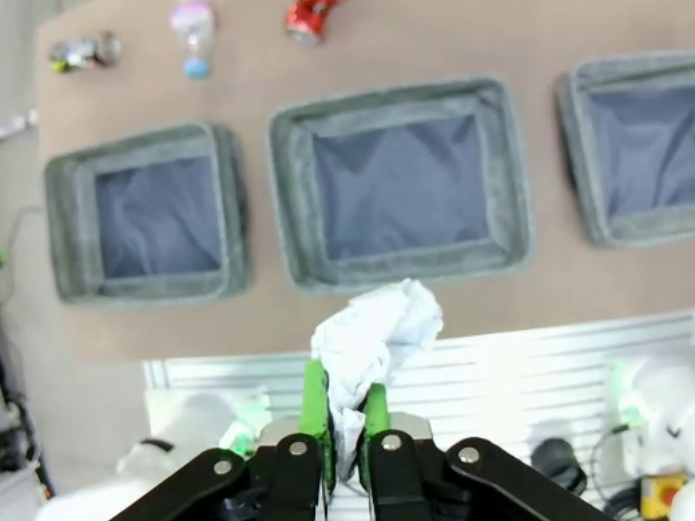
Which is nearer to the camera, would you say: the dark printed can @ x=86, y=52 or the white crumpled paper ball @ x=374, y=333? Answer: white crumpled paper ball
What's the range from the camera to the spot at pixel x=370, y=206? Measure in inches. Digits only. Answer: 24.2
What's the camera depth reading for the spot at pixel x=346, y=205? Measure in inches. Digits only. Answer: 24.3
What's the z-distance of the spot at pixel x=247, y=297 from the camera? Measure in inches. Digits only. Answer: 25.9
